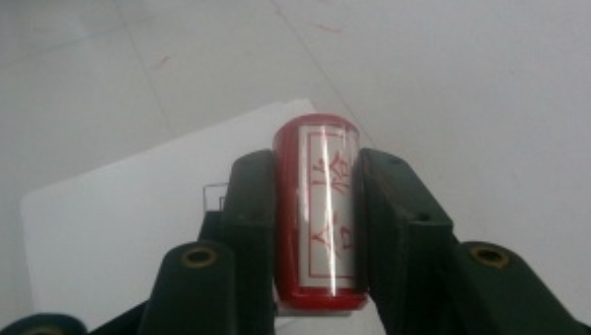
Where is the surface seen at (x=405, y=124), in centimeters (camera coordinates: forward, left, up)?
(23.8, -5.8, 2.3)

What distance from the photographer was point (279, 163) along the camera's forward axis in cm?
10.1

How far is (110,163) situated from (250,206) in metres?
0.162

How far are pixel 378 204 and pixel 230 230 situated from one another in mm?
29

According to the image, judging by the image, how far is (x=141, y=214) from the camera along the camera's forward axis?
0.673 feet

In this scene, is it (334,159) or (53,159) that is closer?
(334,159)

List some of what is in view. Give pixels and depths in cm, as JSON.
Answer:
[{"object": "red stamp", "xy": [315, 214], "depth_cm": 9.2}]

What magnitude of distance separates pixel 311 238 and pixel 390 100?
0.172 meters

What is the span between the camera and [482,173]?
22.5 cm

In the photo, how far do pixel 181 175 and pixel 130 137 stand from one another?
0.037 meters

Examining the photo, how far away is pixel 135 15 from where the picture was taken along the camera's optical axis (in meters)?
0.272

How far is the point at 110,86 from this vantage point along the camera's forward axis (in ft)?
0.798

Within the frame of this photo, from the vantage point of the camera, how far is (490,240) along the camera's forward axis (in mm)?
207

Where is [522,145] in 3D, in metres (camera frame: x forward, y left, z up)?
(0.234, -0.118, 0.012)

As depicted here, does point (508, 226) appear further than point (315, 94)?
No

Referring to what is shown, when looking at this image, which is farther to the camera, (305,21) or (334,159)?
(305,21)

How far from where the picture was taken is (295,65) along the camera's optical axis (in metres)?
0.256

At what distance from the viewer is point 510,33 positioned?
275 millimetres
